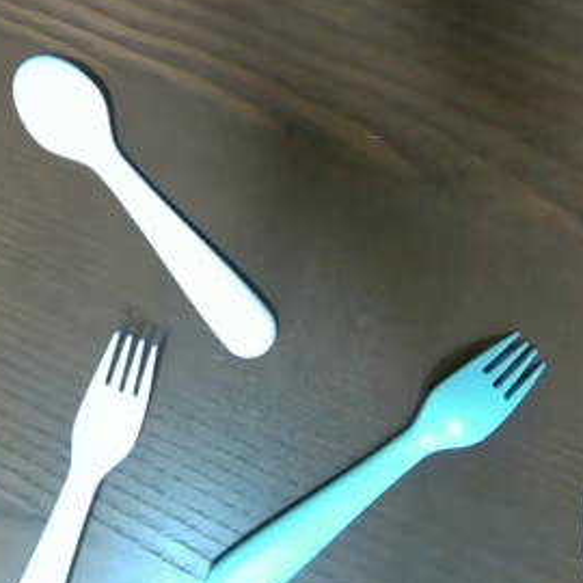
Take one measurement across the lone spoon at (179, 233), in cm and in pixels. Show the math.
Physical span ≈ 15.9 cm
Endpoints: (22, 63), (276, 337)
Apparent span = √((276 - 22)² + (337 - 63)²) = 374 px
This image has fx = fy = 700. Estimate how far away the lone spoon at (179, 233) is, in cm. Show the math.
Depth = focal length × physical span / apparent span = 700 × 15.9 / 374 = 29.8 cm
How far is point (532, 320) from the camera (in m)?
0.277
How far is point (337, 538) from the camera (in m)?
0.272
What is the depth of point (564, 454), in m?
0.270
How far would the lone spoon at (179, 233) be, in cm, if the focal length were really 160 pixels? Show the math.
Depth = focal length × physical span / apparent span = 160 × 15.9 / 374 = 6.8 cm
